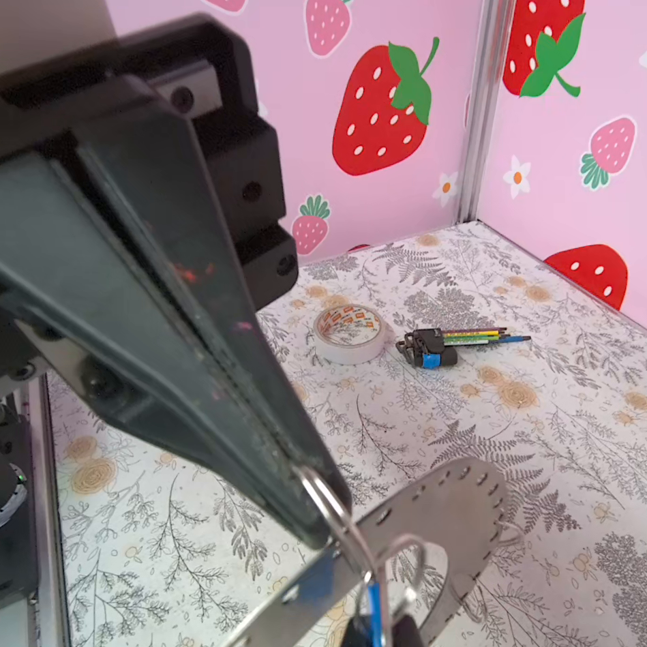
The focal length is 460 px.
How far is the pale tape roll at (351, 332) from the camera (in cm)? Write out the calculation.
True size ≈ 9.1 cm
Edges: (314, 334), (386, 334)
Size in pixels = 386 − 314 = 72 px
Depth = focal length × true size ÷ size in pixels = 460 × 9.1 ÷ 72 = 58.1 cm
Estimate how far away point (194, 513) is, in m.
0.41
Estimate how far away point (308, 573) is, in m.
0.09
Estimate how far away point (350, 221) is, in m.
0.80
